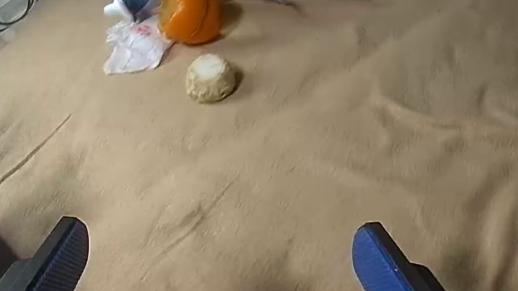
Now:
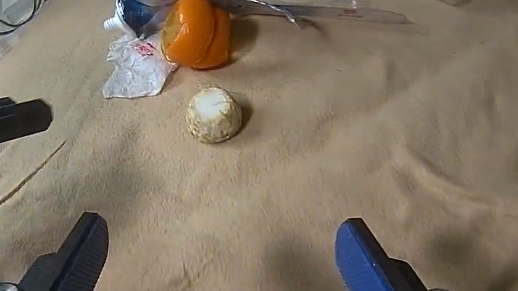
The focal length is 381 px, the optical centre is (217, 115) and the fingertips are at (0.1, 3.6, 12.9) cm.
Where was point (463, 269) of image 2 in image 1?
[443, 180]
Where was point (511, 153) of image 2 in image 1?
[473, 91]
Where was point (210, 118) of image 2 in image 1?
[209, 78]
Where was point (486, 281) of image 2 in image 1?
[466, 192]
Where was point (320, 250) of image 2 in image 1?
[317, 174]
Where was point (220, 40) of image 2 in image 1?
[212, 17]
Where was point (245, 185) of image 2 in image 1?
[244, 132]
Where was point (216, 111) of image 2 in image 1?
[213, 71]
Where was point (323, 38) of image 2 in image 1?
[300, 14]
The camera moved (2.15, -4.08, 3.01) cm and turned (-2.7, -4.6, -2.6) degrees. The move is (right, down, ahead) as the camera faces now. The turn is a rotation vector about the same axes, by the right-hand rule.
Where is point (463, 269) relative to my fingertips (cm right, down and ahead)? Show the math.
Match in image 1: (443, 180)
Lens distortion: too large to triangulate
Depth ≈ 15.0 cm
Right of the camera ≈ 12.3 cm
Down from the camera ≈ 7.7 cm
From the fingertips = (right, down, depth) - fingertips = (12.3, 7.7, 15.0) - (0.1, 3.6, 12.9) = (12.2, 4.1, 2.1) cm
Would closing now pinch that exact spot? no
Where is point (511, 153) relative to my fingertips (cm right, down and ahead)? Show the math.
Match in image 1: (473, 91)
Lens distortion: too large to triangulate
Depth ≈ 17.7 cm
Right of the camera ≈ 17.6 cm
Down from the camera ≈ 2.2 cm
From the fingertips = (right, down, depth) - fingertips = (17.6, 2.2, 17.7) - (0.1, 3.6, 12.9) = (17.5, -1.4, 4.8) cm
Would closing now pinch that exact spot? no
